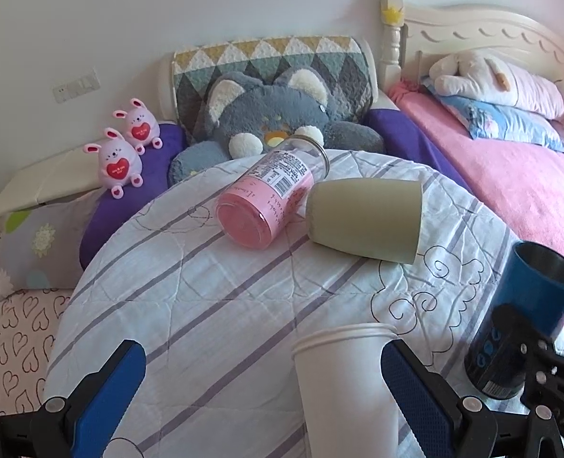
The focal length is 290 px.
**What distance is the striped quilt seen at (219, 308) from the camera at? Roughly is fine. Reply in plain English.**
The striped quilt seen at (219, 308) sits about 25 cm away.

**For this image, is the white paper cup seen at (345, 398) less than 7 cm away from the camera?**
No.

**the camera and the spot at (271, 389) more than 10 cm apart?**
Yes.

**how far away is the spot at (490, 195) from the camera in this shot
Roughly is fine. Reply in plain English.**
Close to 59 cm.

**Say whether the spot at (499, 148) sits closer to the lens than the spot at (350, 251) does.**
No.

**Estimate depth: the spot at (141, 59). Roughly is fine. Reply in plain English.**
That's 95 cm.

